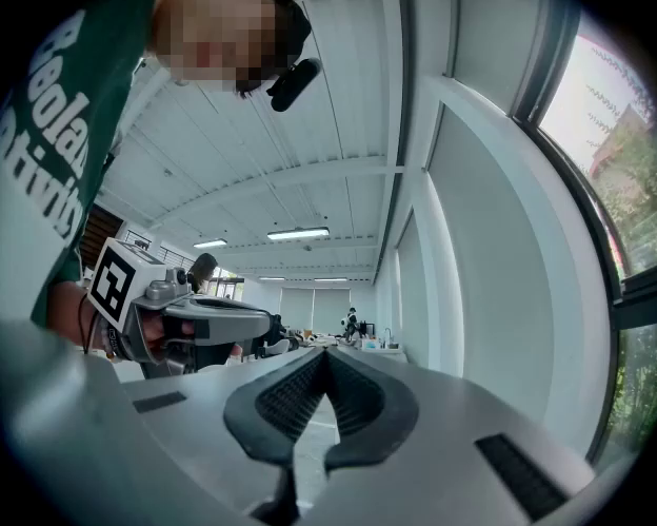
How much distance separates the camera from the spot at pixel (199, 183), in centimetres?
196.3
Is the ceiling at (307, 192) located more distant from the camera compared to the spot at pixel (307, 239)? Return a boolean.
false
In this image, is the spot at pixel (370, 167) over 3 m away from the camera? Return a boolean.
false
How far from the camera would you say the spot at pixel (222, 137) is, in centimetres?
136.1
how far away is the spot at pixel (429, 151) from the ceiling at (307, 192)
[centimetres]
160.1
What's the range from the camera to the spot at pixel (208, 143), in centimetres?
139.8
